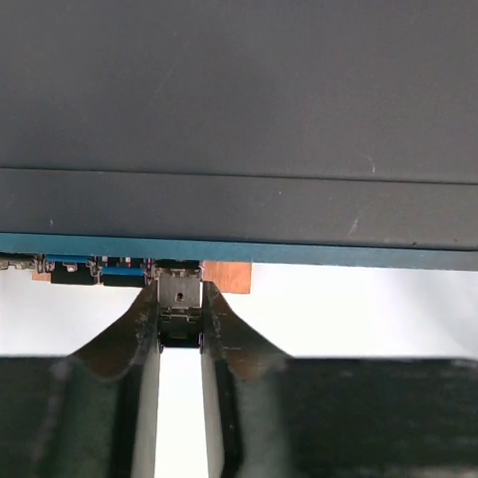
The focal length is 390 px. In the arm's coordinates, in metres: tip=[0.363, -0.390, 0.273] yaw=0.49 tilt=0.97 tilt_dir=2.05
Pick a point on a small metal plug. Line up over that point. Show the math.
Small metal plug: pixel (180, 298)
Where the gripper would land: (181, 288)
Offset right in the picture ≈ -0.001 m
Offset up in the picture ≈ -0.003 m
Picture right, in the arm's axes = (cos(yaw), sin(yaw)) = (cos(0.49), sin(0.49)) = (0.882, 0.471)
Picture up, in the arm's axes = (-sin(yaw), cos(yaw)) = (-0.471, 0.882)
Move = offset right × picture right + offset up × picture up = -0.001 × (0.882, 0.471) + (-0.003) × (-0.471, 0.882) = (0.001, -0.003) m
Goal = tip + move = (0.363, -0.390) + (0.001, -0.003) = (0.364, -0.393) m
Length of the move = √(0.001² + (-0.003)²) = 0.003 m
Lined up already (within 0.02 m)? 0.003 < 0.02, so yes
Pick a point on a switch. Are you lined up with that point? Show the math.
Switch: pixel (183, 101)
Where the gripper would land: (181, 288)
Offset right in the picture ≈ 0.001 m
Offset up in the picture ≈ 0.046 m
Picture right, in the arm's axes = (cos(yaw), sin(yaw)) = (cos(0.49), sin(0.49)) = (0.882, 0.471)
Picture up, in the arm's axes = (-sin(yaw), cos(yaw)) = (-0.471, 0.882)
Move = offset right × picture right + offset up × picture up = 0.001 × (0.882, 0.471) + 0.046 × (-0.471, 0.882) = (-0.021, 0.041) m
Goal = tip + move = (0.363, -0.390) + (-0.021, 0.041) = (0.342, -0.349) m
Length of the move = √((-0.021)² + 0.041²) = 0.046 m
Lined up (within 0.02 m)? 0.046 ≥ 0.02, so no
